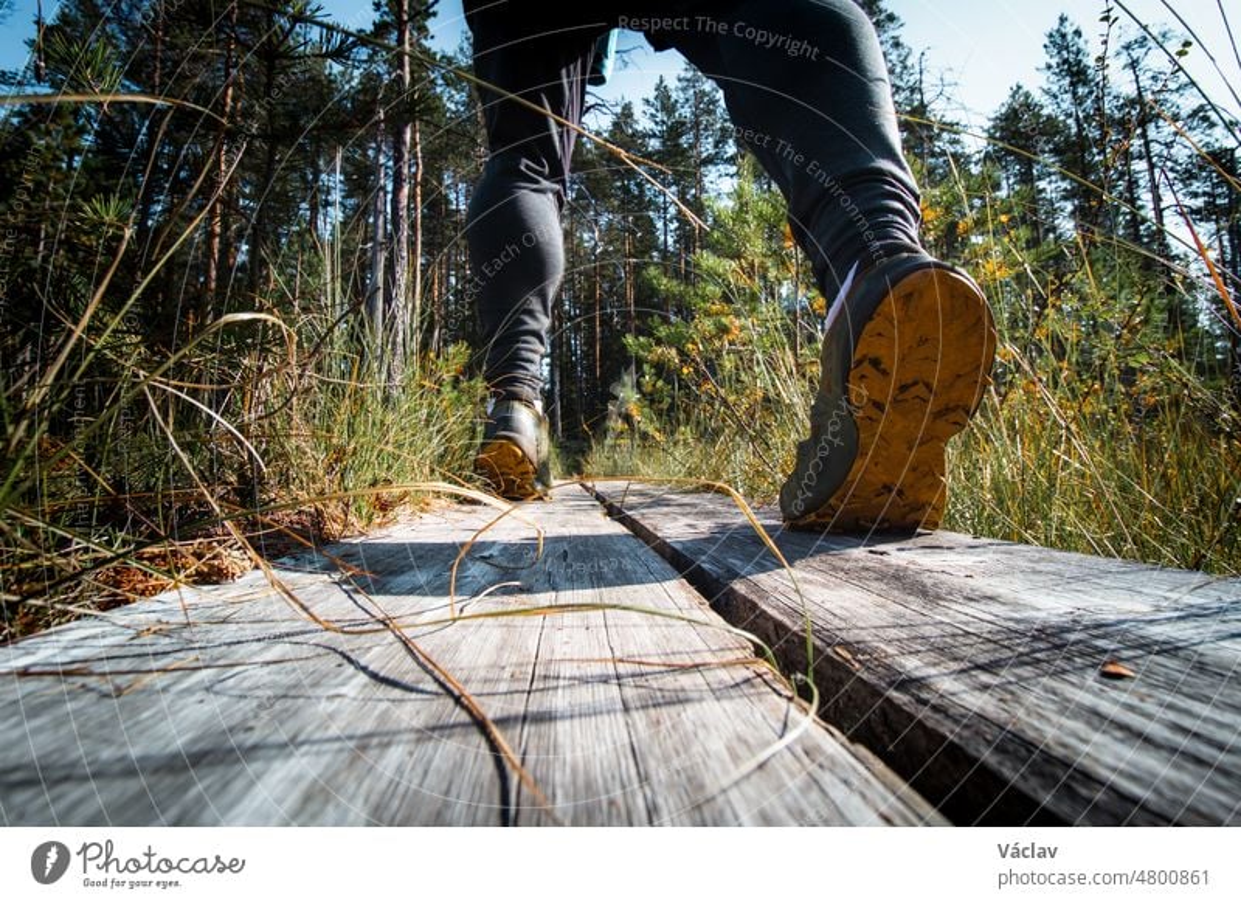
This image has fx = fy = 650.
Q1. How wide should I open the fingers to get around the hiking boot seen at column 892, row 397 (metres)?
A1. 0.130 m.

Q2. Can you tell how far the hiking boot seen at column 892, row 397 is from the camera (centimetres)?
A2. 55.0 cm.

